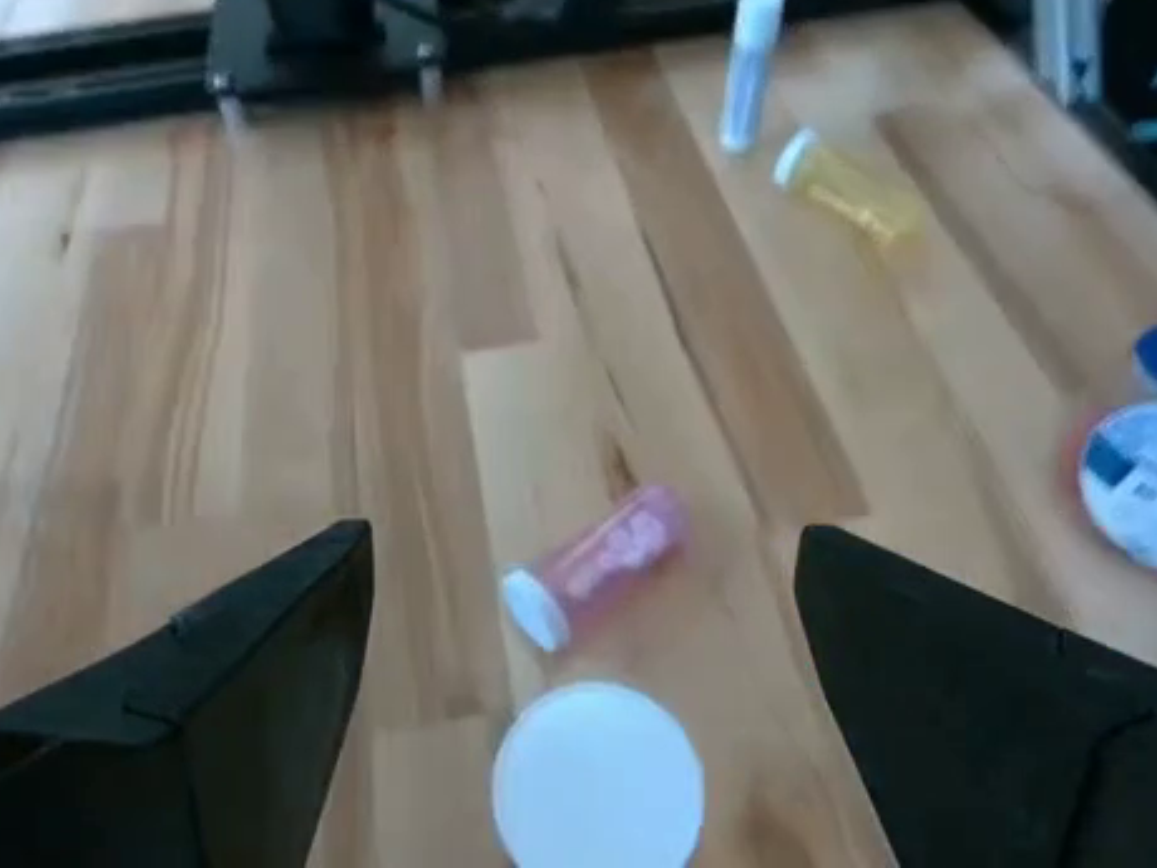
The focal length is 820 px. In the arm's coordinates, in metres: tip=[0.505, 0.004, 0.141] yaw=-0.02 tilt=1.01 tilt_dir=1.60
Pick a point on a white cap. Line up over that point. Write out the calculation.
White cap: at (597, 773)
Where the gripper would land: (608, 753)
Gap right in the image ≈ -0.002 m
Gap up in the image ≈ -0.004 m
Image right, in the arm's axes = (cos(yaw), sin(yaw)) = (cos(-0.02), sin(-0.02)) = (1.000, -0.020)
Image up, in the arm's axes = (-sin(yaw), cos(yaw)) = (0.020, 1.000)
Move = gap right · image right + gap up · image up = -0.002 · (1.000, -0.020) + (-0.004) · (0.020, 1.000) = (-0.002, -0.004) m
Target = tip + move = (0.505, 0.004) + (-0.002, -0.004) = (0.503, 0.000) m
Distance to move = √((-0.002)² + (-0.004)²) = 0.004 m
Lined up before the move (within 0.02 m)? 0.004 < 0.02, so yes
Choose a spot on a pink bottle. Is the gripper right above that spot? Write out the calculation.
Pink bottle: at (594, 567)
Where the gripper would land: (608, 753)
Gap right in the image ≈ 0.000 m
Gap up in the image ≈ 0.072 m
Image right, in the arm's axes = (cos(yaw), sin(yaw)) = (cos(-0.02), sin(-0.02)) = (1.000, -0.020)
Image up, in the arm's axes = (-sin(yaw), cos(yaw)) = (0.020, 1.000)
Move = gap right · image right + gap up · image up = 0.000 · (1.000, -0.020) + 0.072 · (0.020, 1.000) = (0.001, 0.072) m
Target = tip + move = (0.505, 0.004) + (0.001, 0.072) = (0.506, 0.076) m
Distance to move = √(0.001² + 0.072²) = 0.072 m
Lined up (within 0.02 m)? 0.072 ≥ 0.02, so no
